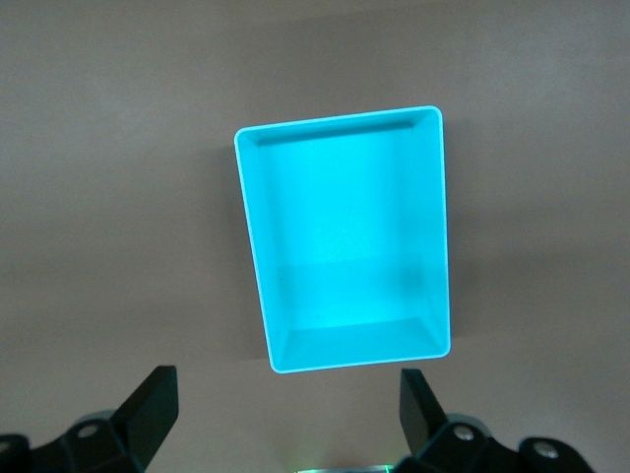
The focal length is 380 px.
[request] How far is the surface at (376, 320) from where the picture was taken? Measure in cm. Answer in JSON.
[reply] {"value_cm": 58.7}
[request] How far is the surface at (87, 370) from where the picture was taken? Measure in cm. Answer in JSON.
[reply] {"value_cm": 61.5}
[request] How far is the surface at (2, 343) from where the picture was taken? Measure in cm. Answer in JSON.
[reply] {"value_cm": 60.4}
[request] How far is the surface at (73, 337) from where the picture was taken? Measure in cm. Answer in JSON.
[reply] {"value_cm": 60.2}
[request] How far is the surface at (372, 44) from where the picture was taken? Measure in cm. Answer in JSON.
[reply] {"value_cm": 50.3}
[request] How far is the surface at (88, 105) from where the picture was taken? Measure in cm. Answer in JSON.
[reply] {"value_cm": 52.5}
